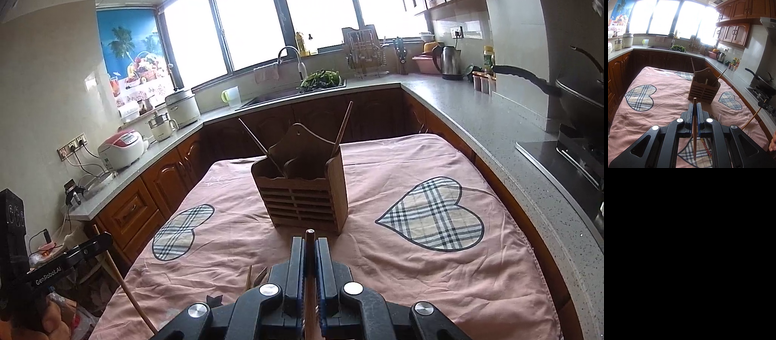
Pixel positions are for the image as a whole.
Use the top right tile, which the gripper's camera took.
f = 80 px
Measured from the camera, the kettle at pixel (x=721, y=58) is 1555mm away.
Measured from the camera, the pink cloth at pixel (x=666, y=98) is 399mm away.
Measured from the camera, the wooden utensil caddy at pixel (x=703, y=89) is 410mm away.
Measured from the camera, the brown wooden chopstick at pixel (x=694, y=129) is 105mm away.
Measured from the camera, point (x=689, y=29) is 1755mm away.
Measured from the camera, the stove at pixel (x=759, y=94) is 625mm away.
